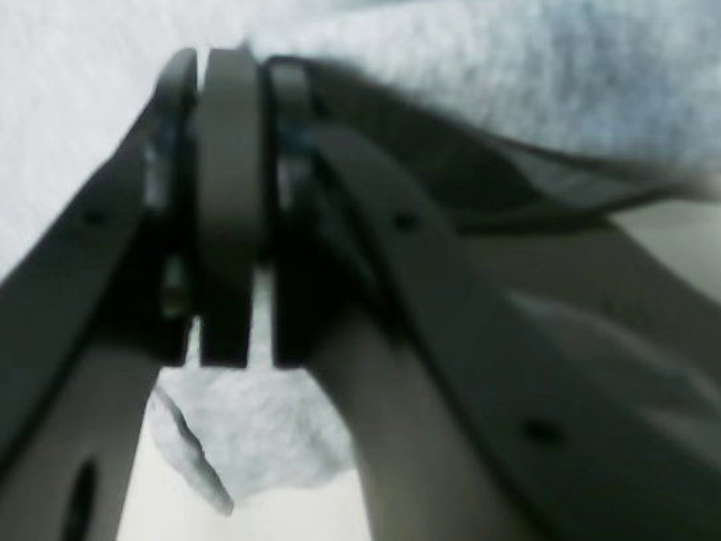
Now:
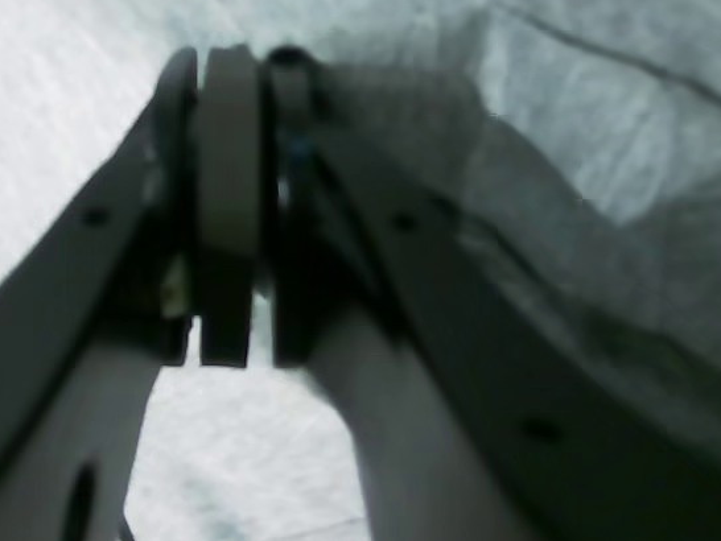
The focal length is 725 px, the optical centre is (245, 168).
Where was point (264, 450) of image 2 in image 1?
out of view
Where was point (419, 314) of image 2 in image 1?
on the gripper
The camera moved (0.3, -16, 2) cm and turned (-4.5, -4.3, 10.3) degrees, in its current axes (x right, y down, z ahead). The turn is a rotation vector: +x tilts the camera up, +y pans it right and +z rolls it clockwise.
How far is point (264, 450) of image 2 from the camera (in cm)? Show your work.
Same point in image 1: out of view, so can't triangulate
Depth by eye ≈ 17.5 cm
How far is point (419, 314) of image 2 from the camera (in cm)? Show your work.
Same point in image 1: it moves with the camera, so can't triangulate
Depth by eye ≈ 7.0 cm
